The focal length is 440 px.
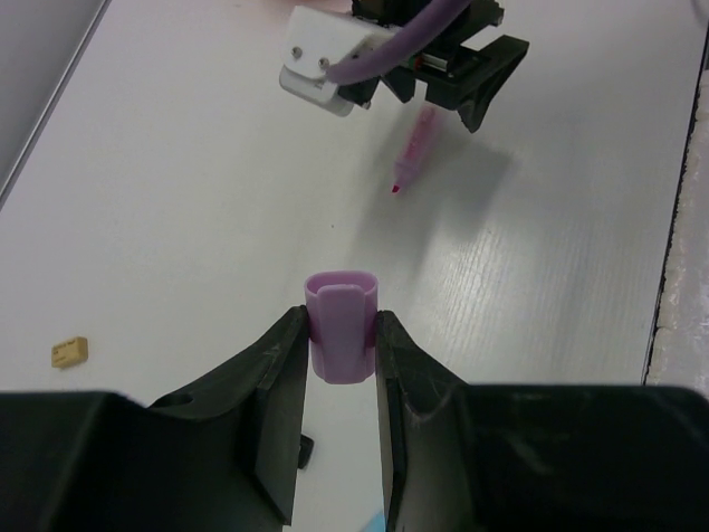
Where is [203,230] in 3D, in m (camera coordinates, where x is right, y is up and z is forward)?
(-0.150, 0.035, 0.435)

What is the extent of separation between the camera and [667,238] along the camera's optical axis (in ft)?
1.027

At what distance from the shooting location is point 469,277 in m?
0.347

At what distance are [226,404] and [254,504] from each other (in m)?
0.019

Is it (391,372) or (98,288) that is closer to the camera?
(391,372)

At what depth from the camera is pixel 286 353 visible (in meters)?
0.103

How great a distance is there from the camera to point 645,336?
11.72 inches

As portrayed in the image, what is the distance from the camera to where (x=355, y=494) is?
0.321 meters

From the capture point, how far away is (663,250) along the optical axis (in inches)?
12.26

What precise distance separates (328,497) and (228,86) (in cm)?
42.5

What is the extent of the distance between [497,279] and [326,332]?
0.233m

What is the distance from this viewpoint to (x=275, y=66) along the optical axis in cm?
47.6

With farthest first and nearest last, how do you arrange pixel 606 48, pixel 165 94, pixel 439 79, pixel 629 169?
pixel 165 94, pixel 606 48, pixel 629 169, pixel 439 79

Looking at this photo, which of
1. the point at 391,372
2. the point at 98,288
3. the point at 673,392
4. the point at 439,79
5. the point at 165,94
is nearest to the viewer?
the point at 673,392

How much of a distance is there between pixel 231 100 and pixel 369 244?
24.0cm

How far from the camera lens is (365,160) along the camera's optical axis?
1.337 feet

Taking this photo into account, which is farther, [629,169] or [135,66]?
[135,66]

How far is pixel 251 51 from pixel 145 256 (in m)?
0.256

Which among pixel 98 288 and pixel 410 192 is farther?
pixel 98 288

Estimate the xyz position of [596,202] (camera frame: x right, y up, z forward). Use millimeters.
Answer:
(188, 49, 336)

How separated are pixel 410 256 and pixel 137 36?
1.554ft

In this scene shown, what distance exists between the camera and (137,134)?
50.4cm

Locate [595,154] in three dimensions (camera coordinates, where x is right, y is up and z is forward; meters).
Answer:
(0.194, 0.089, 0.347)
